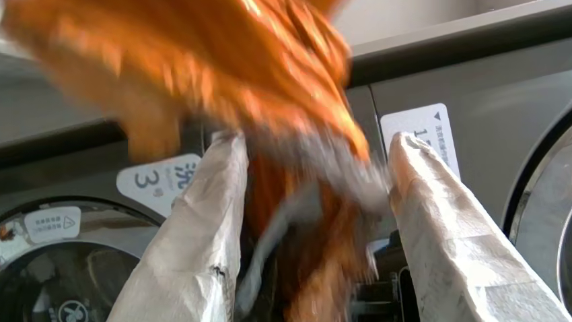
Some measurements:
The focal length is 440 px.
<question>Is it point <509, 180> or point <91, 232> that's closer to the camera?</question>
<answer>point <509, 180></answer>
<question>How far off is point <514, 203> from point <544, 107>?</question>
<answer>4.7 inches</answer>
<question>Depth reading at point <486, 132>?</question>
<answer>21.3 inches</answer>
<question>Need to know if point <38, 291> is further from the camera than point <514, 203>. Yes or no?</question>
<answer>yes</answer>
